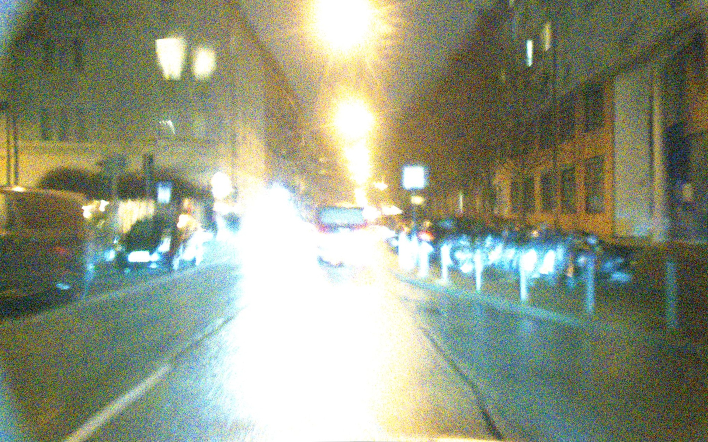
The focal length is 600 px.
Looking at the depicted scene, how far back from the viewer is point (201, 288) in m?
12.8

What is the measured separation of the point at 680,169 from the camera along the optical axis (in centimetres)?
2170

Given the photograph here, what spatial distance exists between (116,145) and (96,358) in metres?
29.5

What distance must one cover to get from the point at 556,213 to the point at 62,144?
27.9m

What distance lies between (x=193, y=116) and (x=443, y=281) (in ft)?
77.4

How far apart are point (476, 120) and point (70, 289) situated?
2139cm

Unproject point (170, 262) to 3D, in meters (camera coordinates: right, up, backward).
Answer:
(-5.26, -1.20, -16.56)

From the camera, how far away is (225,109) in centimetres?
3955

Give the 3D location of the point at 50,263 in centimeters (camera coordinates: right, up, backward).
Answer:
(-498, -71, -959)

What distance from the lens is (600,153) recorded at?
27480mm

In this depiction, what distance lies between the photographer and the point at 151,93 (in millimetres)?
32472

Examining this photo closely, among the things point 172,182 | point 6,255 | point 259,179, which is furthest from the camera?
point 259,179

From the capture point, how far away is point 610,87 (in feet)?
87.0

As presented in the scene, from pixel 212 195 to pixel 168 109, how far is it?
16.9ft

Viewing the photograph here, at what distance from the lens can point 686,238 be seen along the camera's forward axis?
21.3m

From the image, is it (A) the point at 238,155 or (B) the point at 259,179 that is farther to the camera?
(B) the point at 259,179

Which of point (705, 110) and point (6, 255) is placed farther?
point (705, 110)

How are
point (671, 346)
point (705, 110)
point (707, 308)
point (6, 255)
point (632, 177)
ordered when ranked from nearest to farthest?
point (671, 346) < point (6, 255) < point (707, 308) < point (705, 110) < point (632, 177)

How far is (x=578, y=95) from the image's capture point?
2987 centimetres

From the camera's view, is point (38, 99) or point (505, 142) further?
point (38, 99)

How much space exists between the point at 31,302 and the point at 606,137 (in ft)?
79.5

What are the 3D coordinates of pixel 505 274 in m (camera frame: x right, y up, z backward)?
(3.60, -1.34, -14.70)

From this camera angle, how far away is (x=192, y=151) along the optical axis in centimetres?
3291
